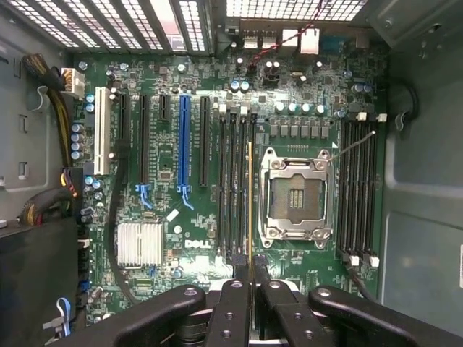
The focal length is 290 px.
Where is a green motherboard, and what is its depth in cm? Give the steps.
Location: (197, 111)
Edges: (128, 172), (383, 163)
Span in pixels = √((383 − 128)² + (172 − 163)²) = 255 px
Actual span ≈ 26.4 cm
Distance = focal length × actual span ÷ span in pixels = 290 × 26.4 ÷ 255 = 30.0 cm
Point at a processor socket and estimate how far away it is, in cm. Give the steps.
Location: (296, 186)
Edges: (294, 240), (297, 158)
Span in pixels = √((297 − 294)² + (240 − 158)²) = 82 px
Actual span ≈ 8.4 cm
Distance = focal length × actual span ÷ span in pixels = 290 × 8.4 ÷ 82 = 29.7 cm
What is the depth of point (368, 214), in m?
0.291
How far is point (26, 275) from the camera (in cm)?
20.2
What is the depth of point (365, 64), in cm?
29.2
